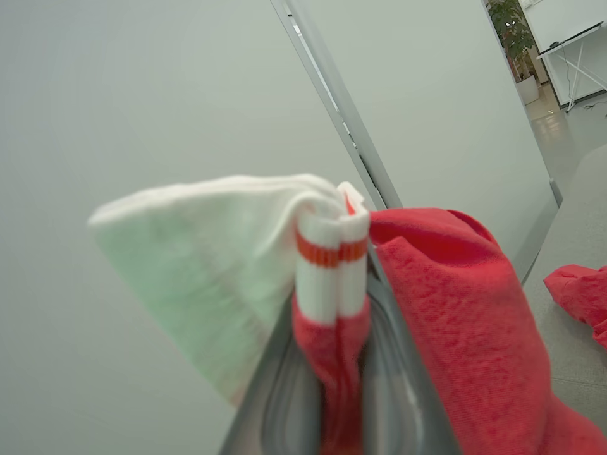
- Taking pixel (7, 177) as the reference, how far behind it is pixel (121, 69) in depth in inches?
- 2.7 in
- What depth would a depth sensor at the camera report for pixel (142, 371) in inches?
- 16.7 in
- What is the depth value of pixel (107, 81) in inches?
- 16.8 in
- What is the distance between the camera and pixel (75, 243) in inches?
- 15.6 in
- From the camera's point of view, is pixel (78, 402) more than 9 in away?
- yep
